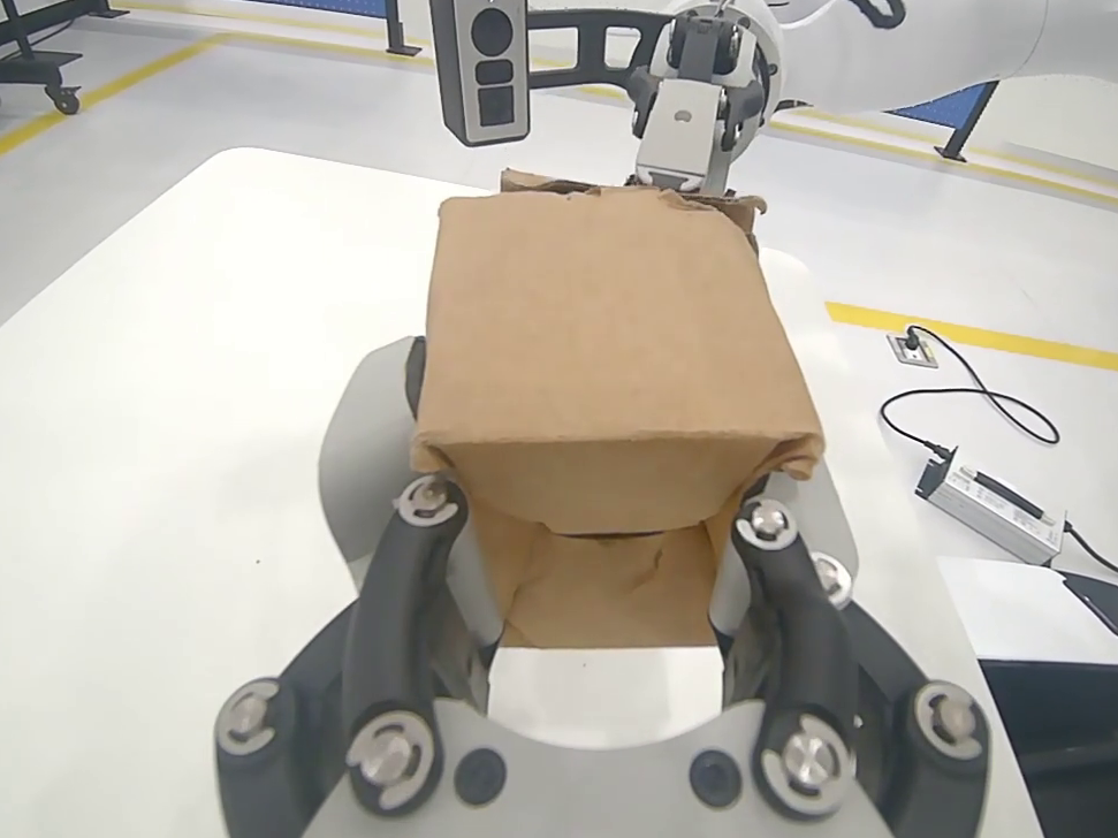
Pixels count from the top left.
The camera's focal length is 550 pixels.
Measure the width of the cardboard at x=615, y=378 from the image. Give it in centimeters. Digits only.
7.0

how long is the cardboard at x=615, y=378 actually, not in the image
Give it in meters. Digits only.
0.110

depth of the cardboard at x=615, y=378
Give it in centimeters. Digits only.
10.0

